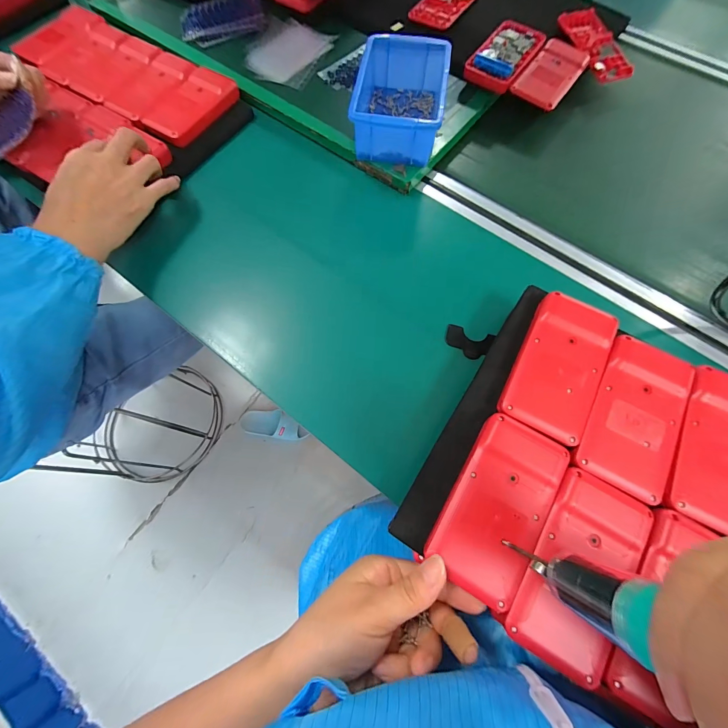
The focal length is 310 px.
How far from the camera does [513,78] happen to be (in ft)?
1.320

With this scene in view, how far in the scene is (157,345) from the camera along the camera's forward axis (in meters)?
0.520

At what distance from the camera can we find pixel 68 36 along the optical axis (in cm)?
44.3

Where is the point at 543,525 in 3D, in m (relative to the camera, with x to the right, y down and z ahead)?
(0.125, 0.112, 0.218)

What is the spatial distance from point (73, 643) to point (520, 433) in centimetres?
131.8

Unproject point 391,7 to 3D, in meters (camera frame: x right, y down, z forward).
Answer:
(0.039, -0.511, 0.451)

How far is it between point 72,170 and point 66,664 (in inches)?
49.08

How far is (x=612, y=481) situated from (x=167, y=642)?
113.5 cm

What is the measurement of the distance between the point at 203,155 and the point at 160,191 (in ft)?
0.333

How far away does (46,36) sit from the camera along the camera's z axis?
445 mm

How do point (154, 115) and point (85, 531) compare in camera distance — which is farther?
point (85, 531)

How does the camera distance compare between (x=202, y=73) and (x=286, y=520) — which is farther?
(x=286, y=520)

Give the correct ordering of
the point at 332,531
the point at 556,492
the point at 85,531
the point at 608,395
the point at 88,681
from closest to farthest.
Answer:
1. the point at 556,492
2. the point at 608,395
3. the point at 332,531
4. the point at 88,681
5. the point at 85,531

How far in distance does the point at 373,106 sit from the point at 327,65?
108 mm

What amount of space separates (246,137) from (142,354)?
357mm

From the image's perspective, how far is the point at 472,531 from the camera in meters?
0.219

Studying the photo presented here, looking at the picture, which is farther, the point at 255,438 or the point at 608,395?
the point at 255,438

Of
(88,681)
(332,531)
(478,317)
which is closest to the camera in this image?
(478,317)

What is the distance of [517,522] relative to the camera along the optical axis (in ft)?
0.714

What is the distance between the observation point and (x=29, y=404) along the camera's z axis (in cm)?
25.5

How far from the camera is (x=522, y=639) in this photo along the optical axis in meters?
0.200

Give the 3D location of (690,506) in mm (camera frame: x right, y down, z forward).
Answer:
(227, 99, 219)

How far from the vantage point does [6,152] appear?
1.168 feet
